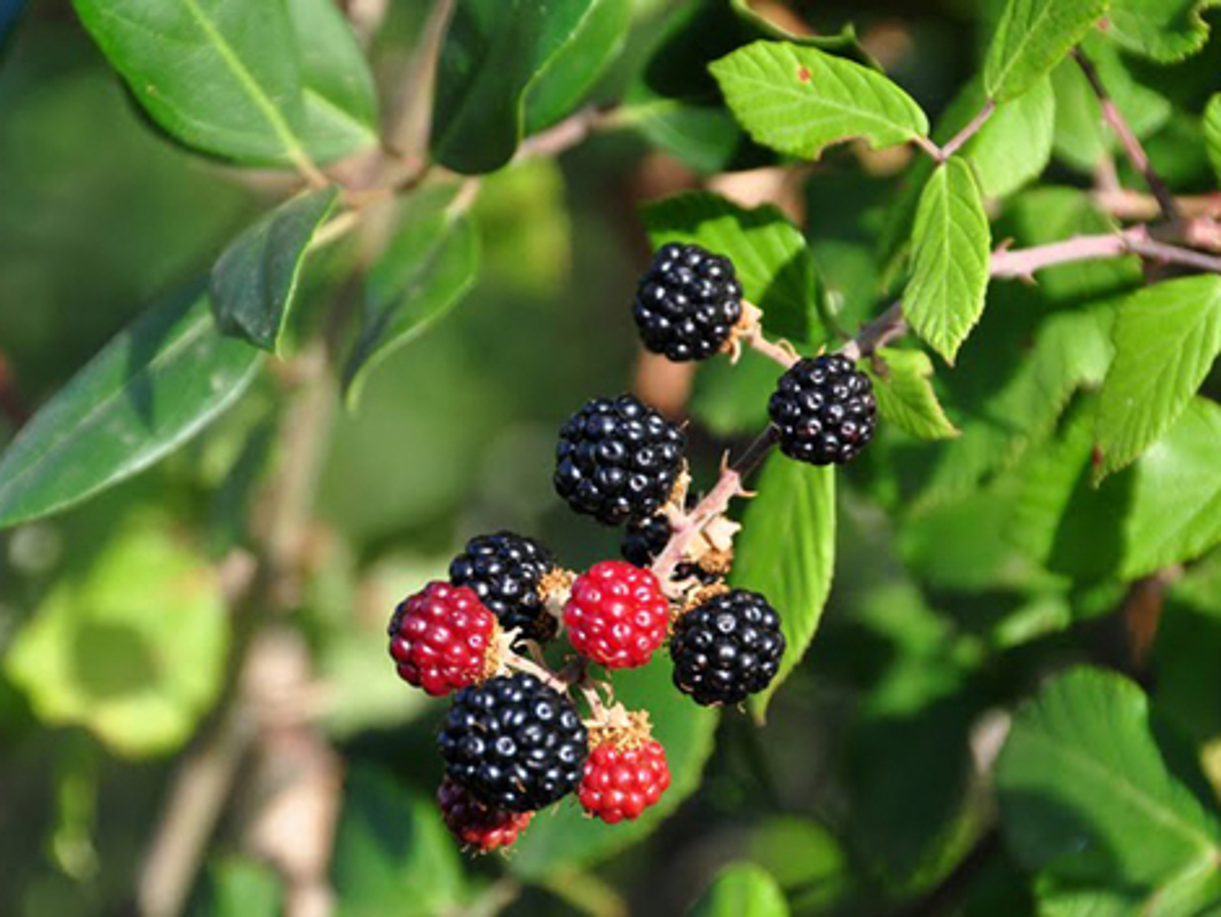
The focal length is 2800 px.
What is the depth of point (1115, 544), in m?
0.39
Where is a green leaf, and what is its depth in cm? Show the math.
Position in the image: (788, 554)
Opposite edges: (759, 720), (793, 463)
Size in the image = √((793 - 759)² + (720 - 463)²) = 259 px
True size ≈ 3.5 cm
Depth = focal length · true size / size in the image = 2800 · 3.5 / 259 = 37.8 cm
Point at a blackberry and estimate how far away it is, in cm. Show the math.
Position in the image: (515, 744)
Opposite edges: (445, 720), (583, 767)
Size in the image = √((583 - 445)² + (767 - 720)²) = 146 px
True size ≈ 1.8 cm
Depth = focal length · true size / size in the image = 2800 · 1.8 / 146 = 34.5 cm
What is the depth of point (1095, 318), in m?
0.40
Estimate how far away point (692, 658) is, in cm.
35.0
